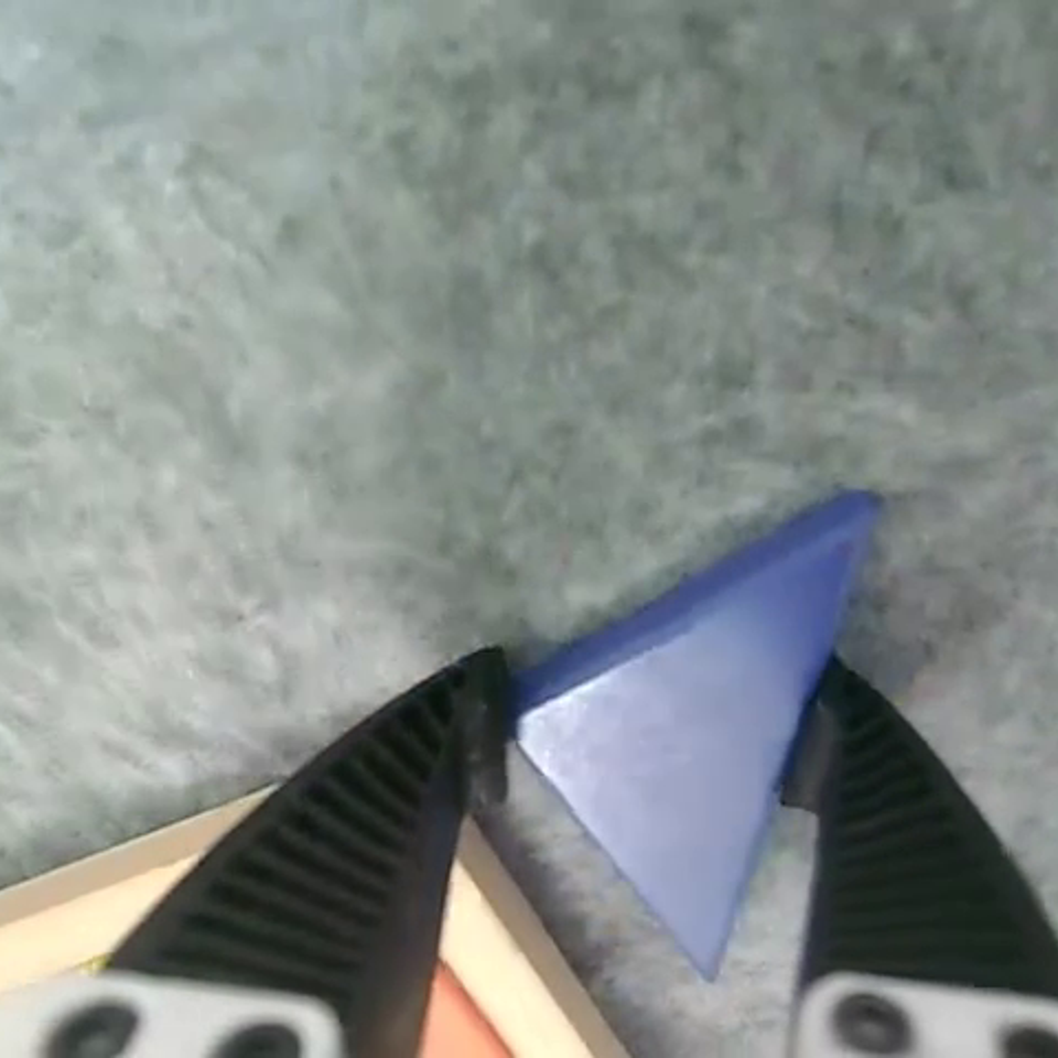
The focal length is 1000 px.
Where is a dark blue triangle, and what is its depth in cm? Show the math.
Position in the image: (691, 715)
Edges: (554, 650), (797, 739)
Apparent size = √((797 - 554)² + (739 - 650)²) = 259 px
Physical size ≈ 3.2 cm
Depth = focal length · physical size / apparent size = 1000 · 3.2 / 259 = 12.4 cm
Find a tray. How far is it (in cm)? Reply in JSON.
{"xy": [14, 946], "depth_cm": 13.9}
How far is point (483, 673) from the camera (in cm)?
12.0
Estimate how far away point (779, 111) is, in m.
0.10
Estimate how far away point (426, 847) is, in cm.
9.8
